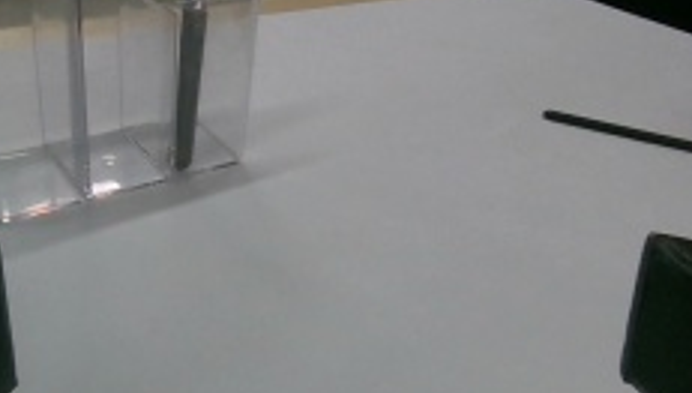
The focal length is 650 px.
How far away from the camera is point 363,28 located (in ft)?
1.748

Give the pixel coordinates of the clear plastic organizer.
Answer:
(82, 70)

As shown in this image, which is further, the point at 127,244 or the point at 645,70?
the point at 645,70

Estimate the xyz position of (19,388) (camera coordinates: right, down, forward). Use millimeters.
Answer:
(-102, 60, 190)

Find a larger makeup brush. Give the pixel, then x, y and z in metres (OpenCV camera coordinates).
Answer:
(196, 7), at (-0.062, -0.077, 0.262)

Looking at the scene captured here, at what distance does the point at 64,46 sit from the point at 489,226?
0.203 m

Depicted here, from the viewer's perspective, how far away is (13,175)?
0.801 feet

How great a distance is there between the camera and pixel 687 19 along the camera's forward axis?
1.064 metres

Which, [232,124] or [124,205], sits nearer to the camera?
[124,205]

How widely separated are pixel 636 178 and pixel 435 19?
25.7 centimetres

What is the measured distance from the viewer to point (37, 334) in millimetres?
209

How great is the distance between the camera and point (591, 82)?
0.501m

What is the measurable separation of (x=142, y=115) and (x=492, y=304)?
0.538ft

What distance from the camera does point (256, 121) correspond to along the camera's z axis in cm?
36.8

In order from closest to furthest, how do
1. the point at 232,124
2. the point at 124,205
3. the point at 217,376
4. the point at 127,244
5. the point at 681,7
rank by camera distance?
the point at 217,376 → the point at 127,244 → the point at 124,205 → the point at 232,124 → the point at 681,7

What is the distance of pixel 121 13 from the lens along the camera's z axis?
0.793 feet

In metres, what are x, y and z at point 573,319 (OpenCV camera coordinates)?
(0.088, 0.049, 0.268)

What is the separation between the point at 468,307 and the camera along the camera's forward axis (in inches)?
10.39

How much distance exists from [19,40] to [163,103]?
0.221 ft
